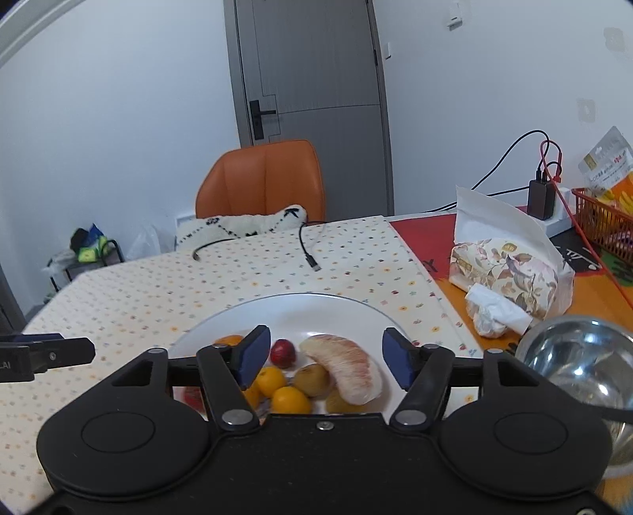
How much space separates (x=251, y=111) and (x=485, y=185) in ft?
4.255

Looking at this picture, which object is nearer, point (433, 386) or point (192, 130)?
point (433, 386)

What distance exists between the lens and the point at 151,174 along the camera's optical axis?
154.9 centimetres

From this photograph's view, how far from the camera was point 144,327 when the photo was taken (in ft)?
1.069

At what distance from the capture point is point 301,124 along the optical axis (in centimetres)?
158.3

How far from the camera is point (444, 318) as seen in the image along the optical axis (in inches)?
10.77

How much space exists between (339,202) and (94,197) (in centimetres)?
168.3

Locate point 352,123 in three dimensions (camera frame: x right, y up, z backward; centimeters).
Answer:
(15.9, 81.9, -162.2)

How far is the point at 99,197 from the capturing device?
1524 mm

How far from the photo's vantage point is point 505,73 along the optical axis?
61.6cm

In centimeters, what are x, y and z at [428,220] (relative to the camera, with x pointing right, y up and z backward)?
(19.7, 7.8, -53.8)

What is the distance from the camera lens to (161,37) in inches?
46.71

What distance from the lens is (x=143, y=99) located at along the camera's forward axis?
4.402ft

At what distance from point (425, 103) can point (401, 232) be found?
971 mm

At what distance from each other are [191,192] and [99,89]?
1.023 metres

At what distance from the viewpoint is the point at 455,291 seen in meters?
0.327

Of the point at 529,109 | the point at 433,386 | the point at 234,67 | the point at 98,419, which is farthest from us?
the point at 234,67

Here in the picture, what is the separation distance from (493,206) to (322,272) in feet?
0.778

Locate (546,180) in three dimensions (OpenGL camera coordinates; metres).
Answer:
(0.382, 0.140, -0.392)

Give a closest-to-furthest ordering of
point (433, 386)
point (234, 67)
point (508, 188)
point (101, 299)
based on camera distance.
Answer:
point (433, 386), point (101, 299), point (508, 188), point (234, 67)

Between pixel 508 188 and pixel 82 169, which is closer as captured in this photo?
pixel 508 188

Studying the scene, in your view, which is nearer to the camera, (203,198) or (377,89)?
(203,198)

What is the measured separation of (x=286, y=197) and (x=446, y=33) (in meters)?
0.886
